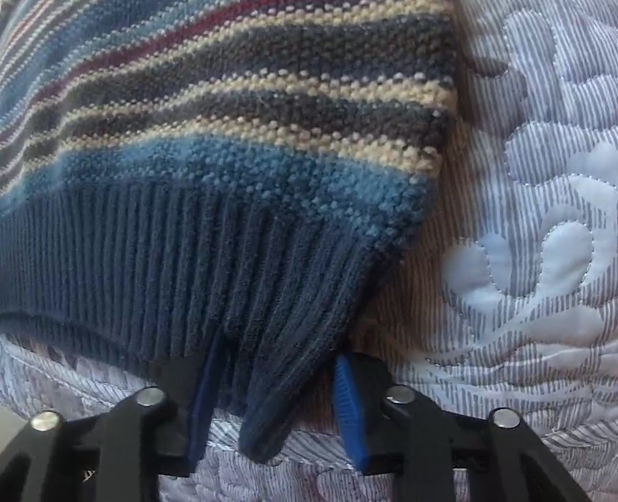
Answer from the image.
Operator: Could you estimate how far the surface at <42, 340> is from the camera?
Robot: 19.3 centimeters
Operator: How far is the surface at <275, 272> located from the surface at <425, 311>?
Robot: 4.8 centimeters
Operator: Find the depth of the surface at <245, 241>.
Robot: 11.4 centimeters
Operator: which one is more distant the surface at <275, 272> or the surface at <7, 469>
Robot: the surface at <275, 272>
Operator: Which of the surface at <425, 311> or the surface at <175, 72> is the shorter distance from the camera?
Robot: the surface at <425, 311>
Operator: Checking: how far is the surface at <142, 7> from my camera right now?
Robot: 13.9 centimeters
Operator: Say how far the surface at <245, 241> is from the surface at <175, 72>.
Robot: 8.5 centimeters
